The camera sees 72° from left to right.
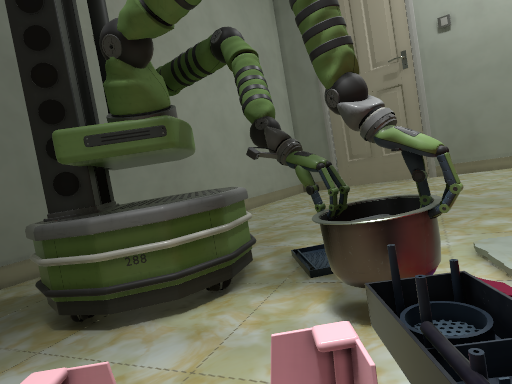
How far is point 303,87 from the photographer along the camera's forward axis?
346.4 cm

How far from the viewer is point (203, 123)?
8.233 feet

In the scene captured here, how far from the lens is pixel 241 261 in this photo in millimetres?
983

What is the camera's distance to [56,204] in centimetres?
92.7

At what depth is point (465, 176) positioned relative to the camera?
2.594 m

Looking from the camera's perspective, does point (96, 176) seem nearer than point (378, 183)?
Yes

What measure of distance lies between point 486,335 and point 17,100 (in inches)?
72.75

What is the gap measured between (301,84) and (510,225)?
267.4 cm

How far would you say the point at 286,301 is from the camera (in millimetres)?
786

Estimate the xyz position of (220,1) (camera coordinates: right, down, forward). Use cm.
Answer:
(-28.6, -153.4, 282.1)

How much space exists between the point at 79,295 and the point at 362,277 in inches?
24.39

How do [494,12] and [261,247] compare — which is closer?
[261,247]

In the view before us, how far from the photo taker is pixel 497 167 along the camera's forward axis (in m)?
2.659

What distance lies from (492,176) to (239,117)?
1.861m

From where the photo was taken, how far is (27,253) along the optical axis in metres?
1.518

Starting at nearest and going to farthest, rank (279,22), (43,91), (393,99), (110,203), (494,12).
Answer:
(43,91) < (110,203) < (494,12) < (393,99) < (279,22)

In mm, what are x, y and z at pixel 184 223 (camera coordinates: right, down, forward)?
(-170, 75, 834)

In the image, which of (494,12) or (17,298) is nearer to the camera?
(17,298)

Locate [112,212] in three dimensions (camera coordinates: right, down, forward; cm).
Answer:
(-33.9, 4.8, 82.8)

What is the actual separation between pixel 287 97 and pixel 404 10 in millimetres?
1249

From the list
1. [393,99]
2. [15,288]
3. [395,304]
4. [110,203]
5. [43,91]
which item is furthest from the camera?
[393,99]

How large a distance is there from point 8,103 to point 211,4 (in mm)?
1770

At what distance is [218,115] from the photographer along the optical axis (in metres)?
2.654
